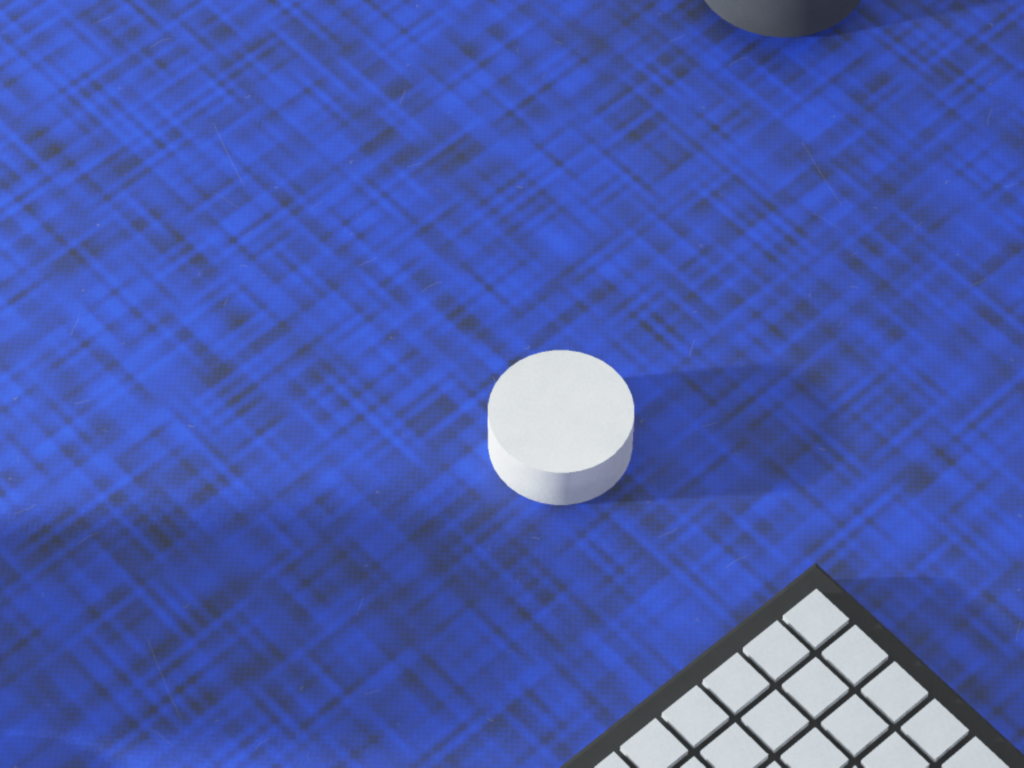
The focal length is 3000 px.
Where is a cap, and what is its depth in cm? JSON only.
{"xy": [560, 427], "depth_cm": 107.0}
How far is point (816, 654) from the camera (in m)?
1.028
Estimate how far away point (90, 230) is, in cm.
114.7
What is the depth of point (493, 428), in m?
1.070
